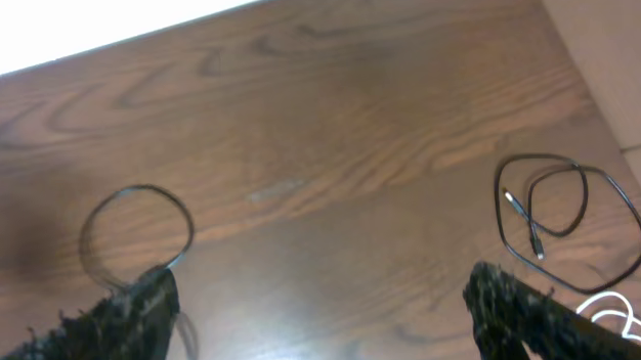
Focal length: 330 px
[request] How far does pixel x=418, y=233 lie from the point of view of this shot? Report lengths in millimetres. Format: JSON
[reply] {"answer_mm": 468}
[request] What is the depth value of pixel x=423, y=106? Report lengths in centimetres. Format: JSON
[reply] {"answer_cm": 50.3}
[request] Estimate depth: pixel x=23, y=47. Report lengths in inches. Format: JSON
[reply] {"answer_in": 18.2}
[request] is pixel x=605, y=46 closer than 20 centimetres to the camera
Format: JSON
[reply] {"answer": false}
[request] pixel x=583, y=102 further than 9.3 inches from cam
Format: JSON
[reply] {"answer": true}
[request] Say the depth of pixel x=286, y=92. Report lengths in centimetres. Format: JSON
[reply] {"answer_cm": 50.6}
